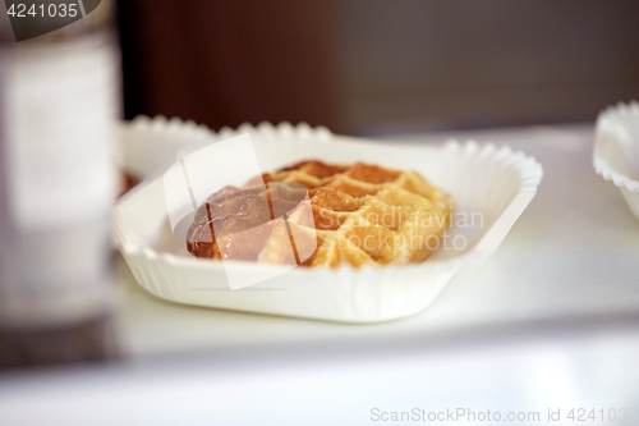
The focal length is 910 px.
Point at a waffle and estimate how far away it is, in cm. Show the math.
Location: (325, 218)
Edge pixels: (192, 225), (450, 213)
Span in pixels = √((450 − 192)² + (225 − 213)²) = 258 px
Real span ≈ 10.5 cm
Depth = focal length × real span / span in pixels = 910 × 10.5 / 258 = 37.0 cm
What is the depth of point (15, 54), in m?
0.257
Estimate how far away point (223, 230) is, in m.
0.350
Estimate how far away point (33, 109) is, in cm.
25.3
